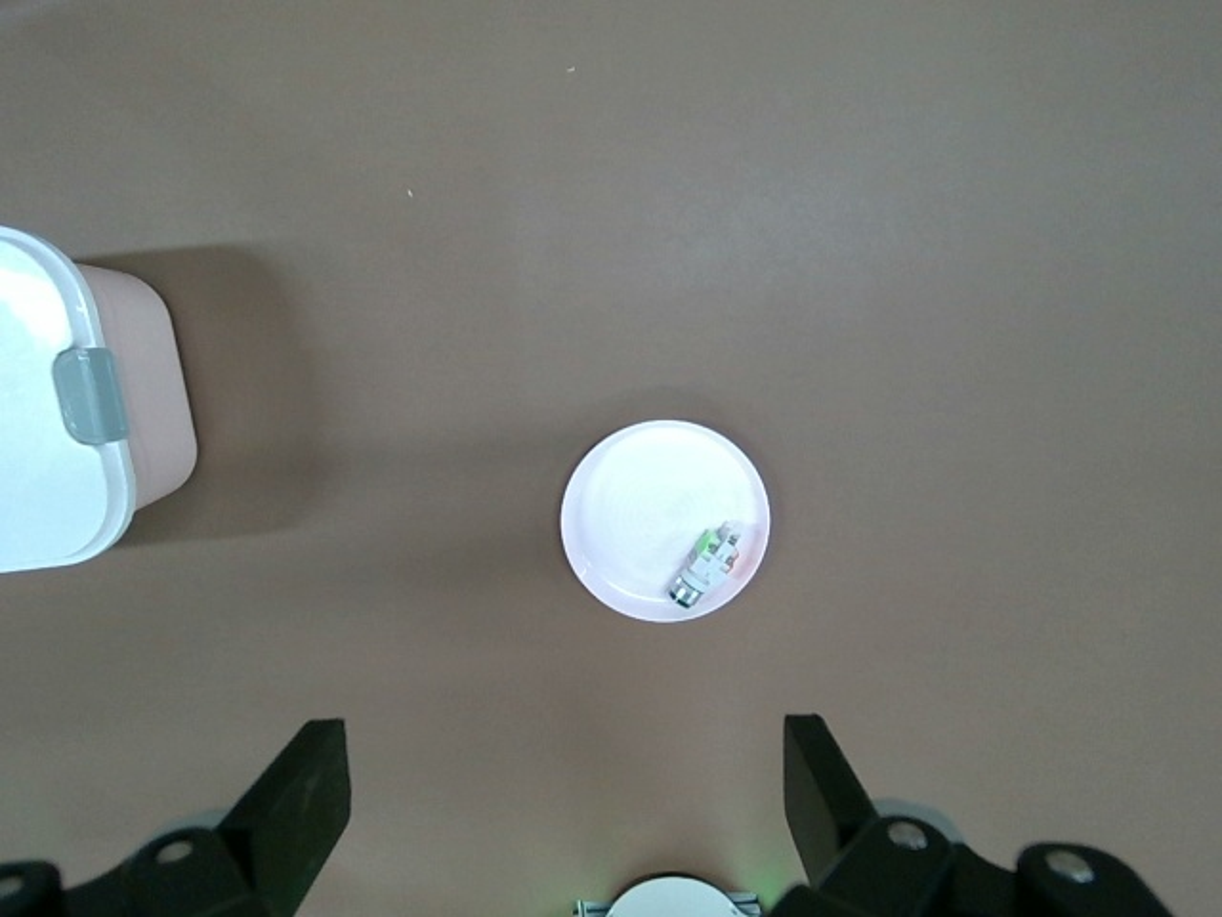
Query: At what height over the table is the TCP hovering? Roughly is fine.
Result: The tips are 0.50 metres up.
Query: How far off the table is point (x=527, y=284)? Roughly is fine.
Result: Its height is 0.00 metres.
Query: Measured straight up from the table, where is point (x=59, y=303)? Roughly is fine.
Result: It's 0.15 metres up.
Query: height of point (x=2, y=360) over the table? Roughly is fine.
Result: It's 0.15 metres up.
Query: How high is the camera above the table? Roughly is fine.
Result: It's 0.65 metres up.
